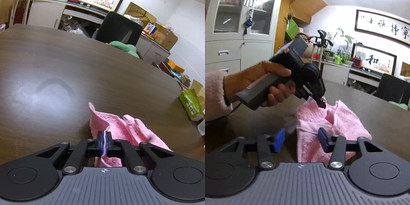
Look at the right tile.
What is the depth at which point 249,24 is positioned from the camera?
86.9 cm

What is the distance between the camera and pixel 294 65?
0.757ft

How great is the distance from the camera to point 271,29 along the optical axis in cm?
113.5

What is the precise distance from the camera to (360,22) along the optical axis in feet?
5.549

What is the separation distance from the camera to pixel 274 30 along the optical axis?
1162 millimetres

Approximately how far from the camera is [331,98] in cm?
47.9

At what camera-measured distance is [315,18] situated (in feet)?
7.114

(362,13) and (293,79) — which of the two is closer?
(293,79)

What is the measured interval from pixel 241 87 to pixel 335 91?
458 mm

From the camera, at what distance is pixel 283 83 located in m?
0.240

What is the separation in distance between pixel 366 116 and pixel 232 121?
1.376 ft

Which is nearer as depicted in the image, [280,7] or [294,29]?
[280,7]

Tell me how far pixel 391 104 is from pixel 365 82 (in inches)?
42.36

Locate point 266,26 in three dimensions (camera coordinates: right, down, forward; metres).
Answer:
(-0.468, -0.891, 1.111)

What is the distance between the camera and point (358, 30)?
177.8cm

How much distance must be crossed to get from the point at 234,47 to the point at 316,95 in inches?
42.41

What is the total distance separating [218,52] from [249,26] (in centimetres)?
40.0

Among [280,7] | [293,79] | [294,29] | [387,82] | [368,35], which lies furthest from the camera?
[294,29]

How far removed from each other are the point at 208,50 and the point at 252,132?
40.49 inches

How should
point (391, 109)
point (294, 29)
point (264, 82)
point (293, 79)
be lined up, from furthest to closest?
point (294, 29), point (391, 109), point (293, 79), point (264, 82)

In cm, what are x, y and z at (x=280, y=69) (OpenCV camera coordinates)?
(-5.2, -6.4, 22.0)

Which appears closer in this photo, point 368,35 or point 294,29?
point 368,35

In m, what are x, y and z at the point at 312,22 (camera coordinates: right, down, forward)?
(0.127, -1.824, 2.224)
